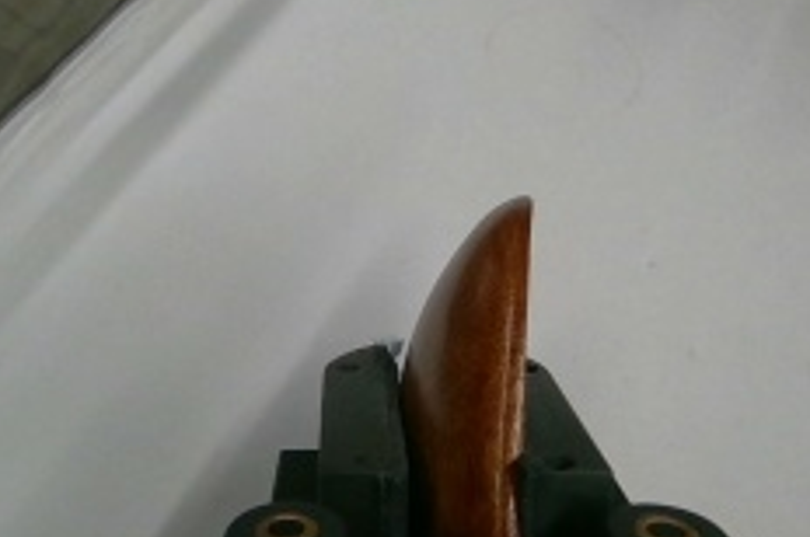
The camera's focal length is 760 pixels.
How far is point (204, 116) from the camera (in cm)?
17.1
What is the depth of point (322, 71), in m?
0.18
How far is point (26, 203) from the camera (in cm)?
15.6
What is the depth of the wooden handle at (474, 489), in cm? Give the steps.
Actual size ~ 1.0 cm
Opposite edges: (417, 489), (514, 489)
Size in pixels = 514 - 417 = 97 px
Depth = focal length * actual size / size in pixels = 760 * 1.0 / 97 = 7.8 cm
